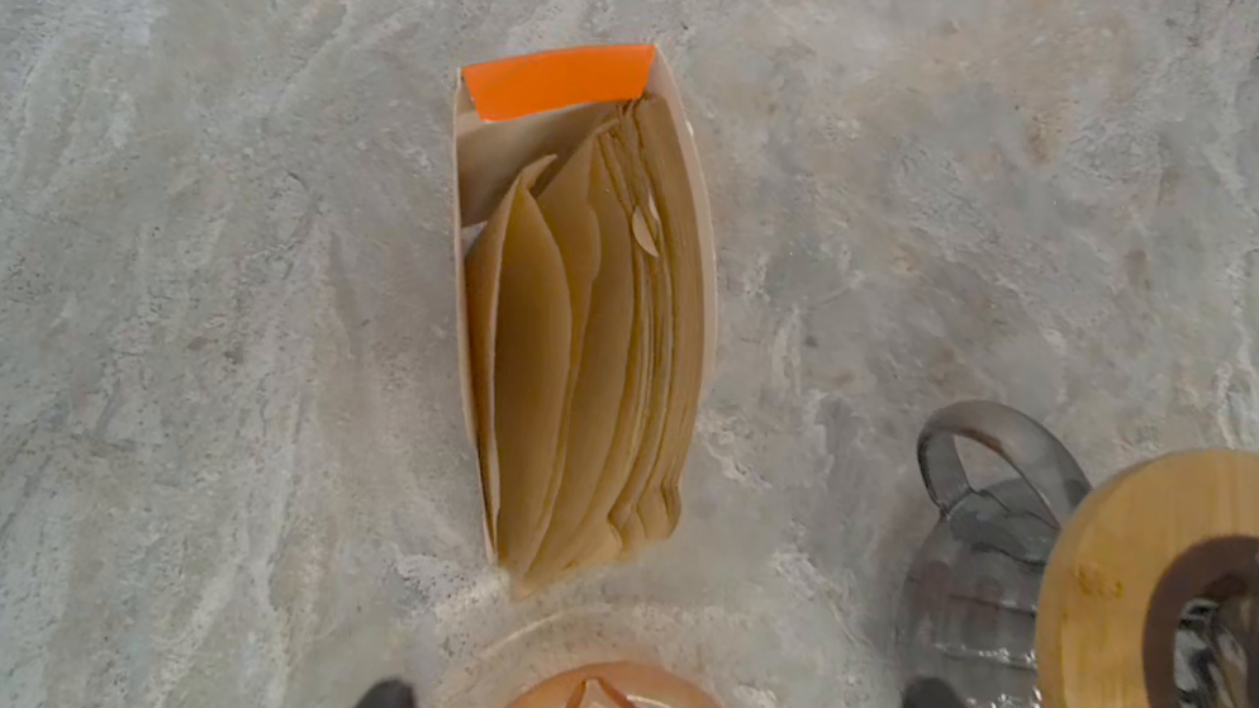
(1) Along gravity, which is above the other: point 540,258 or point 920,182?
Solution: point 540,258
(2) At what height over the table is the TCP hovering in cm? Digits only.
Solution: 20.6
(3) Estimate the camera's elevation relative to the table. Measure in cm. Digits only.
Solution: 31.1
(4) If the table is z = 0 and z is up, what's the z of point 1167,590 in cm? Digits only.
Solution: 11.0
